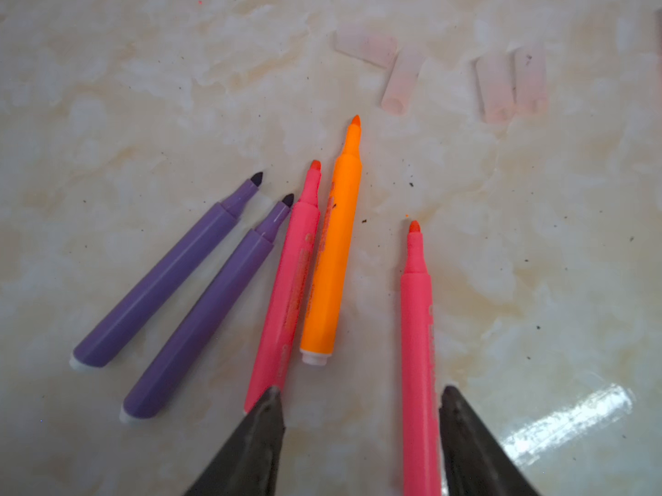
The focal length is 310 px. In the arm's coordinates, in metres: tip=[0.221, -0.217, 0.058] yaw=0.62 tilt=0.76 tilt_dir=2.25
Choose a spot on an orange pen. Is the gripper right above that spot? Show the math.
Orange pen: at (332, 257)
Where the gripper would land: (362, 378)
Offset right in the picture ≈ -0.013 m
Offset up in the picture ≈ 0.052 m
Picture right, in the arm's axes = (cos(yaw), sin(yaw)) = (cos(0.62), sin(0.62)) = (0.814, 0.581)
Picture up, in the arm's axes = (-sin(yaw), cos(yaw)) = (-0.581, 0.814)
Move = offset right × picture right + offset up × picture up = -0.013 × (0.814, 0.581) + 0.052 × (-0.581, 0.814) = (-0.041, 0.035) m
Goal = tip + move = (0.221, -0.217) + (-0.041, 0.035) = (0.180, -0.182) m
Length of the move = √((-0.041)² + 0.035²) = 0.054 m
Lined up (within 0.02 m)? 0.054 ≥ 0.02, so no
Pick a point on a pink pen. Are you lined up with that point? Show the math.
Pink pen: at (286, 282)
Where the gripper would land: (362, 378)
Offset right in the picture ≈ -0.036 m
Offset up in the picture ≈ 0.041 m
Picture right, in the arm's axes = (cos(yaw), sin(yaw)) = (cos(0.62), sin(0.62)) = (0.814, 0.581)
Picture up, in the arm's axes = (-sin(yaw), cos(yaw)) = (-0.581, 0.814)
Move = offset right × picture right + offset up × picture up = -0.036 × (0.814, 0.581) + 0.041 × (-0.581, 0.814) = (-0.053, 0.012) m
Goal = tip + move = (0.221, -0.217) + (-0.053, 0.012) = (0.168, -0.205) m
Length of the move = √((-0.053)² + 0.012²) = 0.054 m
Lined up (within 0.02 m)? 0.054 ≥ 0.02, so no
